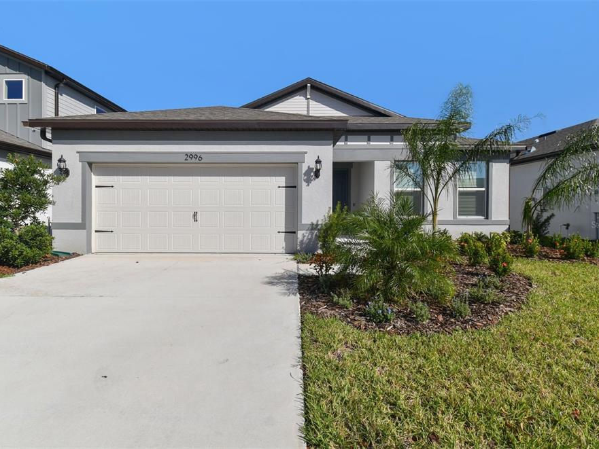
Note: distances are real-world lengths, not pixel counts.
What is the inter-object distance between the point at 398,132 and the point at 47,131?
12.0m

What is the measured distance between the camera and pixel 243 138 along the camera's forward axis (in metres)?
8.91

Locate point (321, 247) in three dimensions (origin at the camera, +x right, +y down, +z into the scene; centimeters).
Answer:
(43, 46, 663)

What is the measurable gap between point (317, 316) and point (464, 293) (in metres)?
2.31

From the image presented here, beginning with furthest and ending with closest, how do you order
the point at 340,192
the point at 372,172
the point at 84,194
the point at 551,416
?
the point at 340,192
the point at 372,172
the point at 84,194
the point at 551,416

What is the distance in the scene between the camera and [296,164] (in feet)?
29.8

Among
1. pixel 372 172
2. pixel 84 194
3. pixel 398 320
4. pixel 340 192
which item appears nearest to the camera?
pixel 398 320

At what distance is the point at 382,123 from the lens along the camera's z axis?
10603 millimetres

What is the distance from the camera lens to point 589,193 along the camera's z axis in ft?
30.0

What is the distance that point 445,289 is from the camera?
4.28m

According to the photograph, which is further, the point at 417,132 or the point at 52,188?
the point at 52,188

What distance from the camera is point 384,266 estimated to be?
173 inches

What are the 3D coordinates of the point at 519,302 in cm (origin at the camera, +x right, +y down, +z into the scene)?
(304, 108, 480)

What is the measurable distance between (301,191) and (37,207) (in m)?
6.17

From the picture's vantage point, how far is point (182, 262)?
7.69m

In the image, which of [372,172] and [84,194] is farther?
[372,172]

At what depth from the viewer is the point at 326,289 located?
514cm

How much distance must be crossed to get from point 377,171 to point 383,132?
50.3 inches

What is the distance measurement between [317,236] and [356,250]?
421 centimetres

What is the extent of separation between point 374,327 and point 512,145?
983 centimetres

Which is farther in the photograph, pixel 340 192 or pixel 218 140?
pixel 340 192

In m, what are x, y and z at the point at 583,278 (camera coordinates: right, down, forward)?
(5.13, 0.97, 6.35)

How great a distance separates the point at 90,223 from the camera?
28.5 feet
